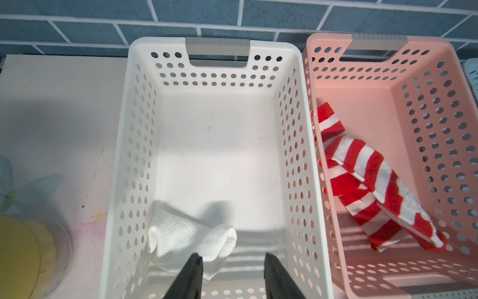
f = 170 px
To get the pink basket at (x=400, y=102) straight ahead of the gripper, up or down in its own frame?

up

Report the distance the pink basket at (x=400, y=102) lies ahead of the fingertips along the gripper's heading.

~24.0 cm

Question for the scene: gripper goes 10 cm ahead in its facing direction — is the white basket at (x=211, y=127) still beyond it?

yes

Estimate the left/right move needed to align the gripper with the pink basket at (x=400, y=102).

29.2 cm right

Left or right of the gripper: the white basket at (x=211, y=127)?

left

